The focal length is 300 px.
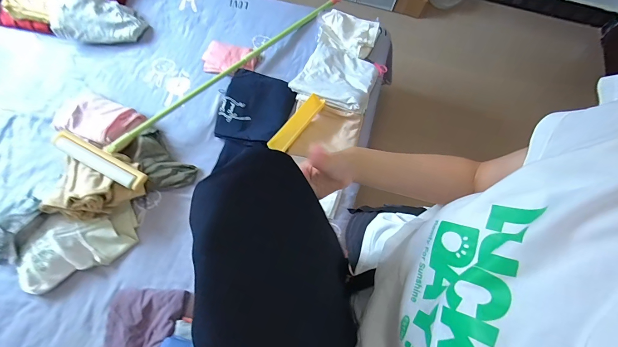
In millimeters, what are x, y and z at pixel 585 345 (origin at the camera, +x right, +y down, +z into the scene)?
(157, 98, 168)

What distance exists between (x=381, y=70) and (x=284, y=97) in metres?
0.41

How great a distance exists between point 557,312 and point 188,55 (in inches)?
49.52

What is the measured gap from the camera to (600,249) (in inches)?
7.26

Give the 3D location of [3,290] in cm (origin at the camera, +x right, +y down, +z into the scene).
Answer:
(-87.3, 33.4, 84.5)

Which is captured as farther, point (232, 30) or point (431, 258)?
point (232, 30)

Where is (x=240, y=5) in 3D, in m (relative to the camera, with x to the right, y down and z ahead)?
(-0.284, -0.696, 1.221)

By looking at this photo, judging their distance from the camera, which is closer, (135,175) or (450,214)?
(450,214)

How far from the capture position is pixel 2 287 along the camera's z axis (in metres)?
0.85

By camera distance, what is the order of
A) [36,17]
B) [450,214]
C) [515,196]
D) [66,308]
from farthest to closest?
[36,17] → [66,308] → [450,214] → [515,196]

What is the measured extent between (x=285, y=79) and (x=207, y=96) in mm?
304

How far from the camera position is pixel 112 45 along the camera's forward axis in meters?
1.11

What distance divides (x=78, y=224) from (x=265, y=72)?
795 mm

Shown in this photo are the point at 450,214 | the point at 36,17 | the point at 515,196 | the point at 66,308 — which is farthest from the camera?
the point at 36,17

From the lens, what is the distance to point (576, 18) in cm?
181.9

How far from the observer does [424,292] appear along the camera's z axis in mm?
294

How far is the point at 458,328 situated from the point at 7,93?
1.46 metres

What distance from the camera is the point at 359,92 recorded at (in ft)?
3.42

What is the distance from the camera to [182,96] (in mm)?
1049

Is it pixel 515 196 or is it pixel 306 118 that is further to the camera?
pixel 306 118

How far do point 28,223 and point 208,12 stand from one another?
0.96 m

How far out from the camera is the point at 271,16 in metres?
1.23

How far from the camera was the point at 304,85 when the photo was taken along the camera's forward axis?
1061 mm
